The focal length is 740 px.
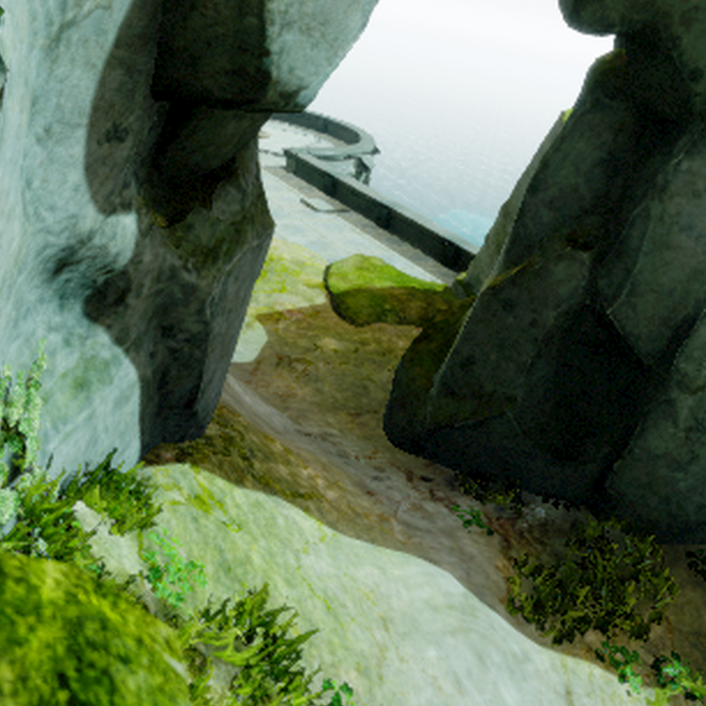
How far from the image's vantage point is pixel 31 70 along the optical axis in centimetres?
358

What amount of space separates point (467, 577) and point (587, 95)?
6.55m

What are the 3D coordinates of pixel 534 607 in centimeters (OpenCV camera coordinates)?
(215, 288, 901)

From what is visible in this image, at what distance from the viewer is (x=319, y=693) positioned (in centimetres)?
585

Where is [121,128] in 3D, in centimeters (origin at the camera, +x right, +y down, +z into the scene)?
(-143, -142, 454)

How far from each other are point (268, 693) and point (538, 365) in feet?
20.7

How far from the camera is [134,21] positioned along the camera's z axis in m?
4.04

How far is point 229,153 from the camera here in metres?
6.45

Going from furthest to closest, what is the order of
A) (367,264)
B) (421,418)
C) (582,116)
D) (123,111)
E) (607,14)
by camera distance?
(367,264), (421,418), (582,116), (607,14), (123,111)

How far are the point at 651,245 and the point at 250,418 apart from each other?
5.63 metres

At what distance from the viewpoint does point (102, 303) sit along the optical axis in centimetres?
548

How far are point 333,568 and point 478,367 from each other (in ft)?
14.6

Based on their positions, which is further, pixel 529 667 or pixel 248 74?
pixel 529 667

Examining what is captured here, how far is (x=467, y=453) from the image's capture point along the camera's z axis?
11.6 meters

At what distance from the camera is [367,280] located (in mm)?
18684

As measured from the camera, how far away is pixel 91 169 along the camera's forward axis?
14.8 feet

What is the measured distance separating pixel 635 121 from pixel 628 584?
6345 mm

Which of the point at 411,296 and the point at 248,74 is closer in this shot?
the point at 248,74

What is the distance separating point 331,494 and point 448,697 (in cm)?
258

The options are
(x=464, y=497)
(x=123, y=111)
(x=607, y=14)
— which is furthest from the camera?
(x=464, y=497)

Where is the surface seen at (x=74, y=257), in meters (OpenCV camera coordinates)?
(-1.79, -0.66, 4.93)

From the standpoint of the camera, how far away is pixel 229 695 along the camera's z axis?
579 centimetres

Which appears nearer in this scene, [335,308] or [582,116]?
[582,116]
